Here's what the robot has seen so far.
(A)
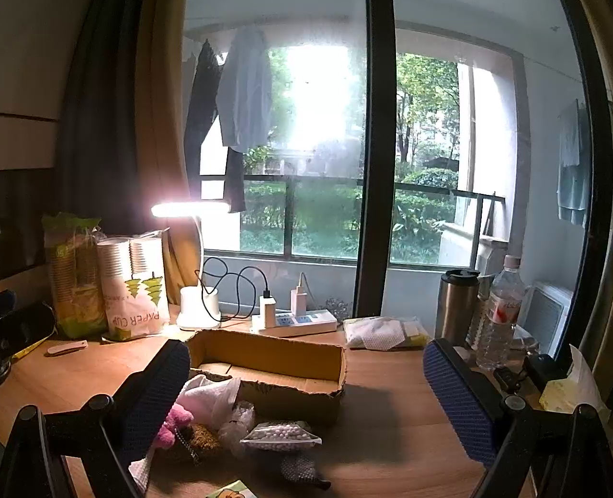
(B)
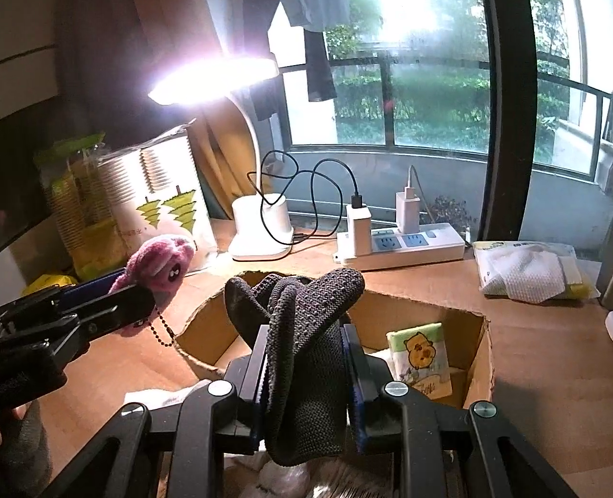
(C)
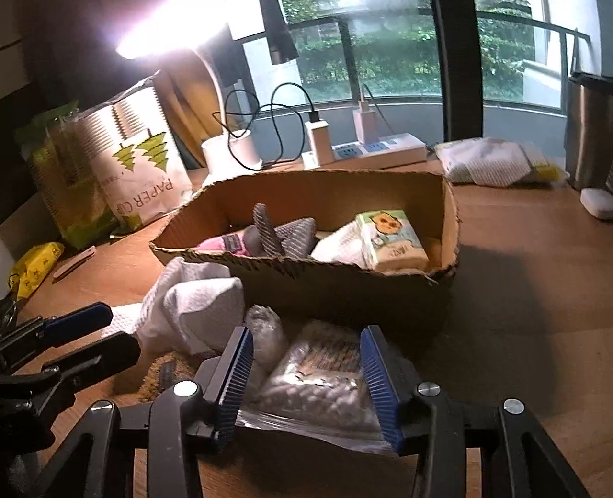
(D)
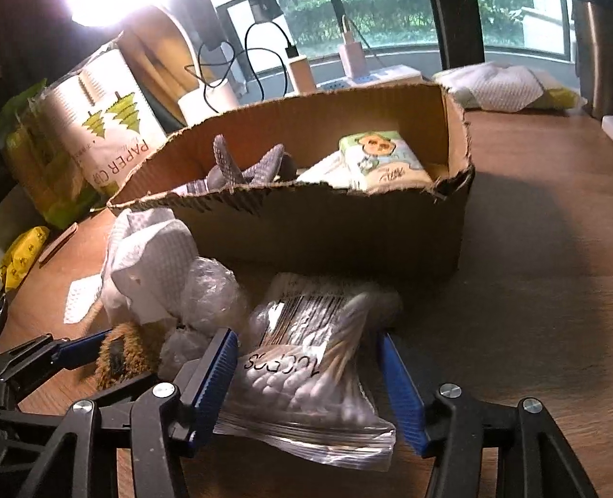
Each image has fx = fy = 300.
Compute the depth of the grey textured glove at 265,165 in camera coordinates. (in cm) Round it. 18 cm
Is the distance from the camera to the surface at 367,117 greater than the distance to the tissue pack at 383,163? yes
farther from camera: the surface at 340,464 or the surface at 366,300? the surface at 366,300
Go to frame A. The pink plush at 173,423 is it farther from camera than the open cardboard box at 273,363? no
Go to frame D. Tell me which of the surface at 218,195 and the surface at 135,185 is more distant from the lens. the surface at 135,185
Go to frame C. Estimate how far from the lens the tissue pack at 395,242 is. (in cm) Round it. 23 cm
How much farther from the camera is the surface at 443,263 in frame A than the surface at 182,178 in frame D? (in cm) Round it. 182 cm
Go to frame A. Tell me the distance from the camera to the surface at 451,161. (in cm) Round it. 183 cm
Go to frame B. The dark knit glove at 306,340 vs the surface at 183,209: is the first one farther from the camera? no
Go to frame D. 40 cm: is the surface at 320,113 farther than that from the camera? no
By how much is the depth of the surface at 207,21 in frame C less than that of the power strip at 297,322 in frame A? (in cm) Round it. 37 cm
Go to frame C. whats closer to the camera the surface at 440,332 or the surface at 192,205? the surface at 440,332
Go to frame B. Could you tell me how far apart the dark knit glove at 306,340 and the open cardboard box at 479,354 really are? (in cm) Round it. 20 cm
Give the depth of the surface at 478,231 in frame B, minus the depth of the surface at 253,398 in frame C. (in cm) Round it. 38 cm
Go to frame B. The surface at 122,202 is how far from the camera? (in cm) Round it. 36 cm
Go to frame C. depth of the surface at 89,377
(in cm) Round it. 10 cm
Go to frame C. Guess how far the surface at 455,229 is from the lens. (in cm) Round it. 18 cm
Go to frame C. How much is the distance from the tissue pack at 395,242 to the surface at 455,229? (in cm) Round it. 6 cm
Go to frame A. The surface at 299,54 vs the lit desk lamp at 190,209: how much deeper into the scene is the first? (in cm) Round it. 17 cm
